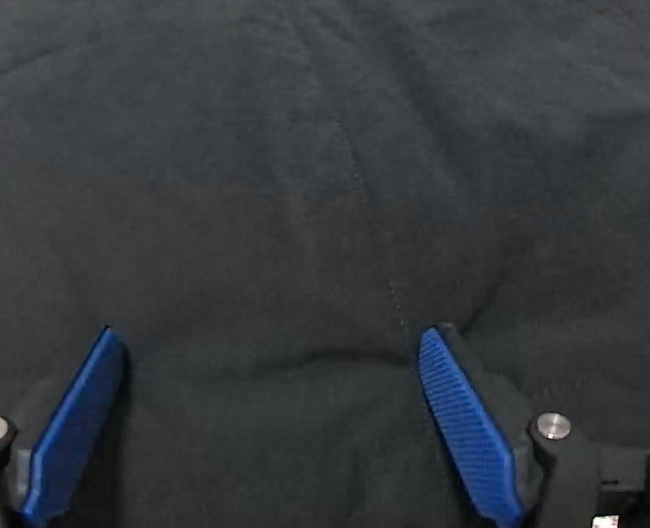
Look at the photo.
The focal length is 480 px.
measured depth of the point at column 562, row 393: 4.5 inches
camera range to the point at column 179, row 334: 5.0 inches
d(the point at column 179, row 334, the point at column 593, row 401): 4.5 inches
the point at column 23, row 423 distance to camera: 2.8 inches
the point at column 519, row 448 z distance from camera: 2.9 inches
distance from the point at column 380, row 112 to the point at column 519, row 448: 4.5 inches
